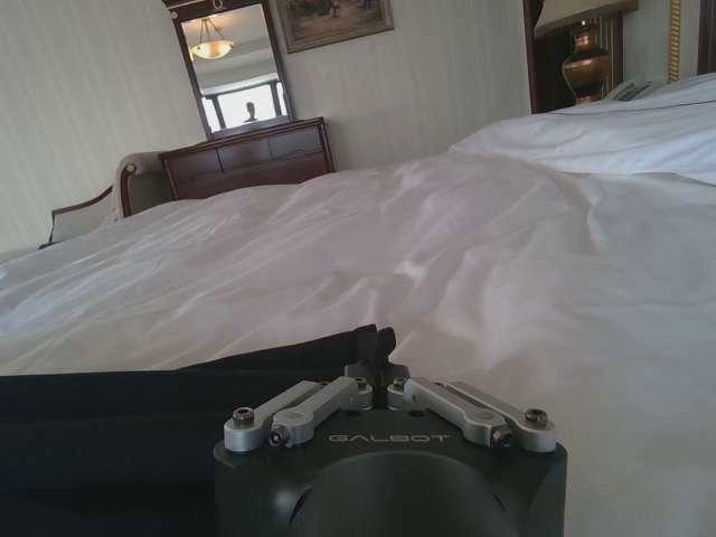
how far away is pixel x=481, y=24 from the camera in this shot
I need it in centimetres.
318.9 centimetres
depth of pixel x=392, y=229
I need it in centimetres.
58.3 centimetres
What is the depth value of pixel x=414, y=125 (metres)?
3.403 metres
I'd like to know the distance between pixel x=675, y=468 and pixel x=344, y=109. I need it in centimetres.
346.5 centimetres
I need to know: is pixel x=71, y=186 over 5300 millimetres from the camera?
no
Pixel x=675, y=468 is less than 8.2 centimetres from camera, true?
no
